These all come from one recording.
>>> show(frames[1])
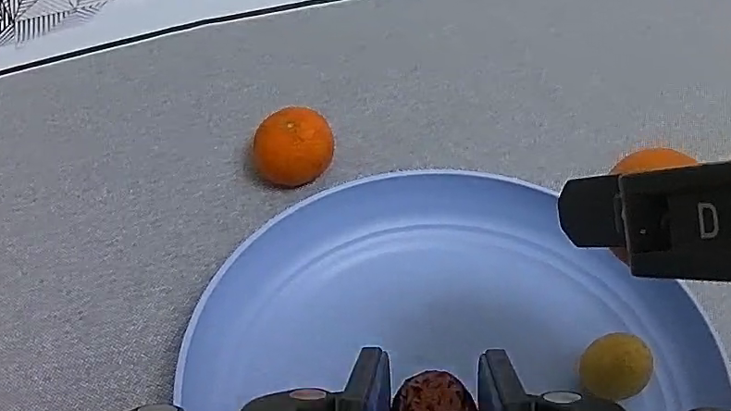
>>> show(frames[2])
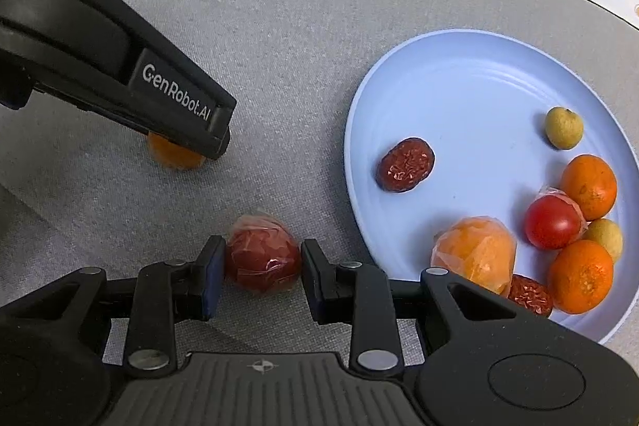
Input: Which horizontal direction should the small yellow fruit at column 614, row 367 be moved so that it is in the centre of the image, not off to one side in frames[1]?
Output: left
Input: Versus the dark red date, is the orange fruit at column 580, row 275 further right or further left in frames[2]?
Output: right
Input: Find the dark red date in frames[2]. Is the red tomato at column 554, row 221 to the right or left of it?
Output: right
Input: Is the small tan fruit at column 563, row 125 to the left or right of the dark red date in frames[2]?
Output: right
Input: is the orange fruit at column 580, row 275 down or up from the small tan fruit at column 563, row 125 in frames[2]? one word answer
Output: down
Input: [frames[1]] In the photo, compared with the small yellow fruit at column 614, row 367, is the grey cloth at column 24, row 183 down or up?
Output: up
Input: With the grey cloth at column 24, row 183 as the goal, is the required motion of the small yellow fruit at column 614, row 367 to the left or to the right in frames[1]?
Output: left
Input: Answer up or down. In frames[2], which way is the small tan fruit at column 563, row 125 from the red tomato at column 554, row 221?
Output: up
